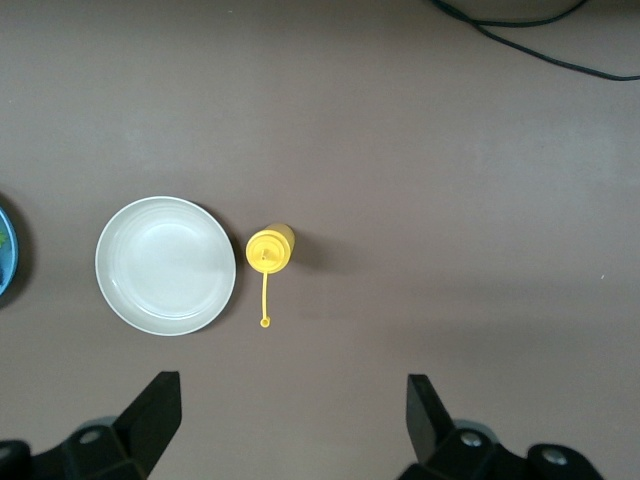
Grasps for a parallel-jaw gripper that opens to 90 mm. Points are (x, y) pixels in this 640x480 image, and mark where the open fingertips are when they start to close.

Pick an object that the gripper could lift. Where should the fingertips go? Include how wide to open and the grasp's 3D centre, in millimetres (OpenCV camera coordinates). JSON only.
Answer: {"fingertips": [[237, 263], [304, 245]], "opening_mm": 76, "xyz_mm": [-57, 14, 426]}

